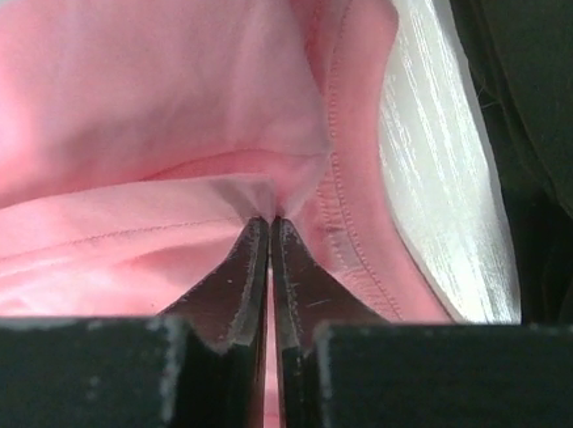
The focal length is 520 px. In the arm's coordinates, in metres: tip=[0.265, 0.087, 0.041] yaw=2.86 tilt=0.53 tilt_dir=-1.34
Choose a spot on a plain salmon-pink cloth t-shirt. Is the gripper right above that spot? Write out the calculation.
Plain salmon-pink cloth t-shirt: at (75, 156)
Going straight down, the gripper lands at: (283, 208)
Gap right in the image ≈ -0.080 m
Gap up in the image ≈ 0.006 m
Image right, in the arm's axes = (cos(yaw), sin(yaw)) = (cos(2.86), sin(2.86)) = (-0.961, 0.278)
Image up, in the arm's axes = (-sin(yaw), cos(yaw)) = (-0.278, -0.961)
Move = gap right × image right + gap up × image up = -0.080 × (-0.961, 0.278) + 0.006 × (-0.278, -0.961) = (0.075, -0.028) m
Goal = tip + move = (0.265, 0.087) + (0.075, -0.028) = (0.340, 0.059) m
Distance to move = √(0.075² + (-0.028)²) = 0.080 m
Lined up (within 0.02 m)? 0.080 ≥ 0.02, so no
